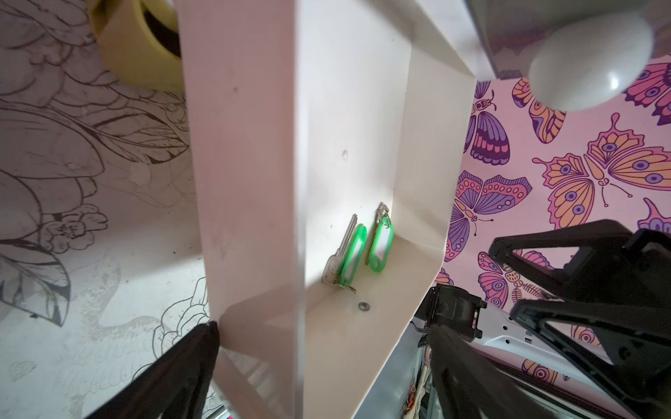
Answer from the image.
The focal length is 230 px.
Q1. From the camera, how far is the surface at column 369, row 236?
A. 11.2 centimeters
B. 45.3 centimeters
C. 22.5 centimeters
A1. C

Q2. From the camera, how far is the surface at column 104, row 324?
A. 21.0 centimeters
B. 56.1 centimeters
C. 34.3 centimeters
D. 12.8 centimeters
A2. D

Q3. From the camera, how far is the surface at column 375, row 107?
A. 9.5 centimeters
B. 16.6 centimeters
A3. B

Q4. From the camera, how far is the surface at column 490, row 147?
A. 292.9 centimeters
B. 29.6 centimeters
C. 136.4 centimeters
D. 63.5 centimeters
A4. D

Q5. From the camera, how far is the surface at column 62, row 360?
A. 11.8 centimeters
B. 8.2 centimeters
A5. A

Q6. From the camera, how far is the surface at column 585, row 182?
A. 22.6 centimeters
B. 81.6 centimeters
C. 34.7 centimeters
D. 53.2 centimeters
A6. D

